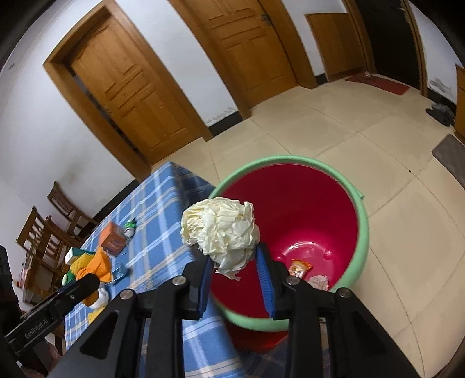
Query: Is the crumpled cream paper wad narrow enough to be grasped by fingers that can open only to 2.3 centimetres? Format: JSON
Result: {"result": false}
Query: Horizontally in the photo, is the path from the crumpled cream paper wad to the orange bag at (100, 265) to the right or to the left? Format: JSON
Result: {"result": "left"}
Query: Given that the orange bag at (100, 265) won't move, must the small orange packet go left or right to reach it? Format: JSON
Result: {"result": "left"}
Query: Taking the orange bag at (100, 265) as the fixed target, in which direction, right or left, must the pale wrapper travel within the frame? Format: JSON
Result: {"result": "left"}
